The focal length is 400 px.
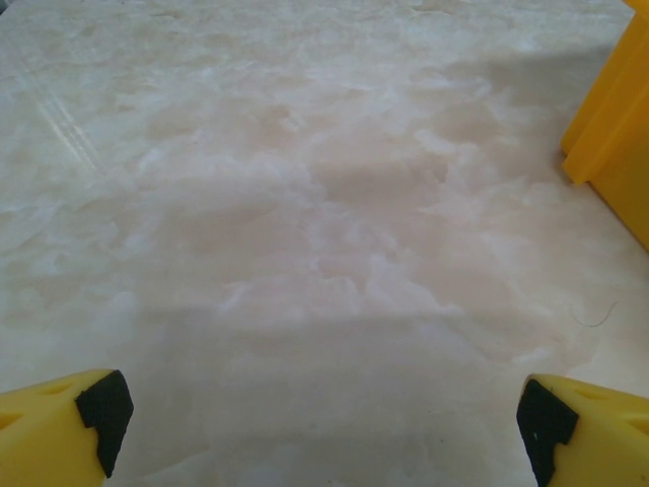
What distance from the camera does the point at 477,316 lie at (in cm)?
15.8

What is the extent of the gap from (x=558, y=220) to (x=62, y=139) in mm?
275

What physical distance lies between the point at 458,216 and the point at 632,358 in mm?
85

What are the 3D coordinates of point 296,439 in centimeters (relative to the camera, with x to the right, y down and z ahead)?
(-0.7, 6.6, 13.5)

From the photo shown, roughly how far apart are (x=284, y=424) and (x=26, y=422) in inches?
3.43

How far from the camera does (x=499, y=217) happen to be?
18.6cm

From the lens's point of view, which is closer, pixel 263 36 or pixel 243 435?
pixel 243 435

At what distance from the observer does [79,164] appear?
223 mm

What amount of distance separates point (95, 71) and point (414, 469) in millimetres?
311

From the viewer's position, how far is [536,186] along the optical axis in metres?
0.20

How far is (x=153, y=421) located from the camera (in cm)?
14.1

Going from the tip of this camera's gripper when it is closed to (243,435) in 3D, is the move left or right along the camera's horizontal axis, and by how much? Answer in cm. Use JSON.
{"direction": "left", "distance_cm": 2.6}

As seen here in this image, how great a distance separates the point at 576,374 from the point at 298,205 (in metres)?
0.13

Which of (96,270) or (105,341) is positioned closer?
(105,341)

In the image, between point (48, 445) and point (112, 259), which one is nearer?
point (48, 445)

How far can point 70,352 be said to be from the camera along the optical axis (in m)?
0.16

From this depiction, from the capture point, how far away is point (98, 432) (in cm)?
8.4

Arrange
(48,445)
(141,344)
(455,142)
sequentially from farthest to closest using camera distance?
(455,142), (141,344), (48,445)

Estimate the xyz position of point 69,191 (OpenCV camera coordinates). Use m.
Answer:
(-0.132, -0.030, 0.211)

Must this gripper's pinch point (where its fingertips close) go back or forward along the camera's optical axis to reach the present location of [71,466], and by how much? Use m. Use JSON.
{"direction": "back", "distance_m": 0.018}

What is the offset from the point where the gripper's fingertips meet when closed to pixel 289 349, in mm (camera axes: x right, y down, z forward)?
(-12, 5, 61)

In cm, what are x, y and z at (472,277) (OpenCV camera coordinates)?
(6.5, 1.3, 16.8)

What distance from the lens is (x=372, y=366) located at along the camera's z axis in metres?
0.15

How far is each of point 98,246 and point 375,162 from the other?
143 mm

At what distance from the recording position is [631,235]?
0.18 meters

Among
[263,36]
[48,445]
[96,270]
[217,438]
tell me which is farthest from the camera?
[263,36]

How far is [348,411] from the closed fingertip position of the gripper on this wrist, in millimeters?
53
